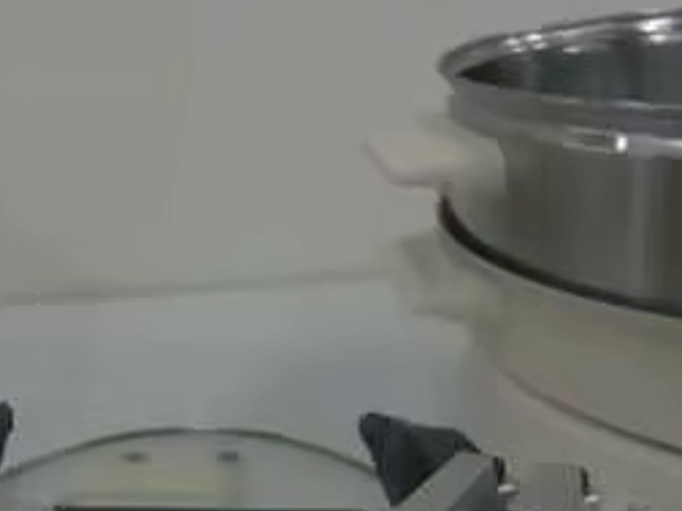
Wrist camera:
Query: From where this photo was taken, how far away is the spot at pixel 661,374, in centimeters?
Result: 35.5
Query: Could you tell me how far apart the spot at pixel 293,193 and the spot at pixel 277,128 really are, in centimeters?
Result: 5.6
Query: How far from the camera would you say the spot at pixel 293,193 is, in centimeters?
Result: 74.5
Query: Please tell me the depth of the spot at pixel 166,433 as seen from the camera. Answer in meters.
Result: 0.545
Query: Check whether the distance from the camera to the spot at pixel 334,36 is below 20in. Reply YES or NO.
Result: NO
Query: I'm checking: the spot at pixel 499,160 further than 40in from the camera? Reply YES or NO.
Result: NO
